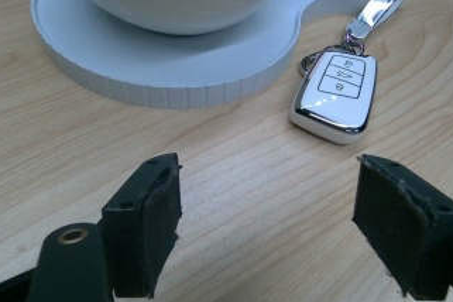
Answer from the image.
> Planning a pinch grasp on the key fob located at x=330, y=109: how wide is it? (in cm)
Somewhere near 4 cm.
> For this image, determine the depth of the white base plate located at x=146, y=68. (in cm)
Somewhere near 16 cm.
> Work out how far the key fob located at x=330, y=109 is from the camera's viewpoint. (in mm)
Somewhere near 160 mm.
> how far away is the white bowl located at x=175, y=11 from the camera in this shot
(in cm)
14 cm.
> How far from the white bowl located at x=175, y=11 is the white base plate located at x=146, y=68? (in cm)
Roughly 4 cm in a straight line.
